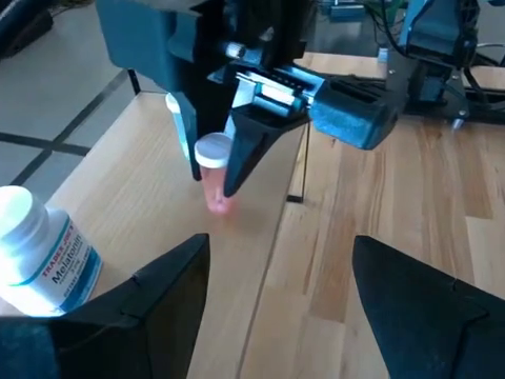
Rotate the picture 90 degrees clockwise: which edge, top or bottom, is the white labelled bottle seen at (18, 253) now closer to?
Top
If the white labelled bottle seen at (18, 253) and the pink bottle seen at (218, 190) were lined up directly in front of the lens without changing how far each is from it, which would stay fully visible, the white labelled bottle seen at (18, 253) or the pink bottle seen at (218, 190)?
The white labelled bottle
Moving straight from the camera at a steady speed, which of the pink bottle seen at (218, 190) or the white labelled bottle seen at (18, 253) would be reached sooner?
The white labelled bottle
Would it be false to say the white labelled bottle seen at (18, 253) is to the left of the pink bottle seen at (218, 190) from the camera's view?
No
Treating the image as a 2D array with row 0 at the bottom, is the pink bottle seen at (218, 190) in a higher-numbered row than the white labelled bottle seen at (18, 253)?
Yes
